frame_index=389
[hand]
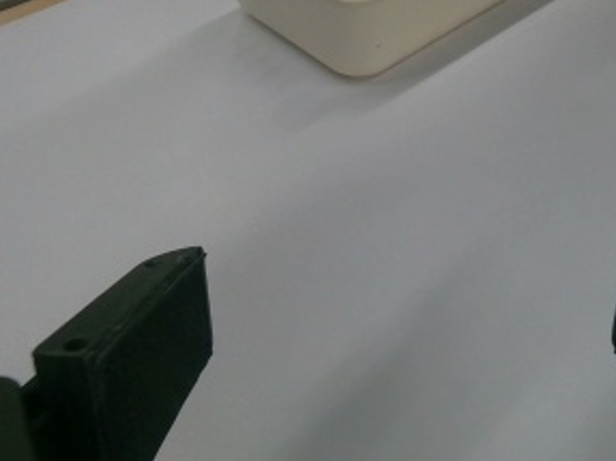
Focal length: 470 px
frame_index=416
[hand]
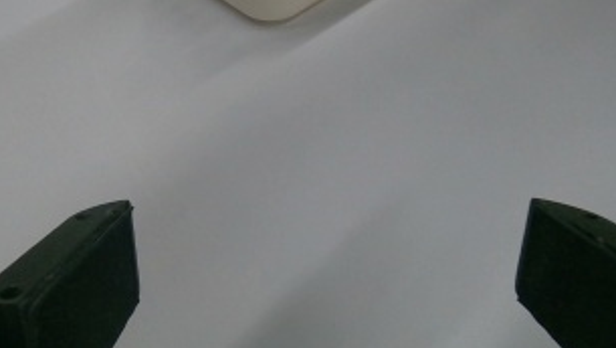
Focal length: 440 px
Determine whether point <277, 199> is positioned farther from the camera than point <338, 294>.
Yep.
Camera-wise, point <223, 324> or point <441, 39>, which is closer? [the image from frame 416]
Point <223, 324>.
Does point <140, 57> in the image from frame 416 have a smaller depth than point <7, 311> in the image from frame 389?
Nope.
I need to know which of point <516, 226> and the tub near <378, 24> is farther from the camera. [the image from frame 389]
The tub near <378, 24>.
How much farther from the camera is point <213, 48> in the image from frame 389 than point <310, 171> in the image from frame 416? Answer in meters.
0.105 m.
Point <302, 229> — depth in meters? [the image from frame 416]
About 0.173 m.
